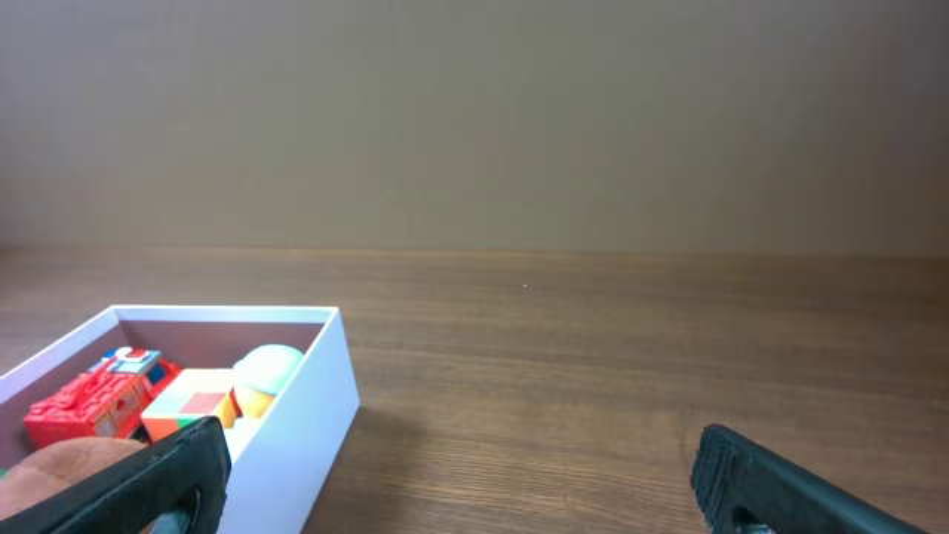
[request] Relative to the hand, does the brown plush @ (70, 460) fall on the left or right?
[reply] left
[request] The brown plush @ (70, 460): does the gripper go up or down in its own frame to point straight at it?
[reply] down
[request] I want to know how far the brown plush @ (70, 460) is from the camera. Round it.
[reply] approximately 23 centimetres
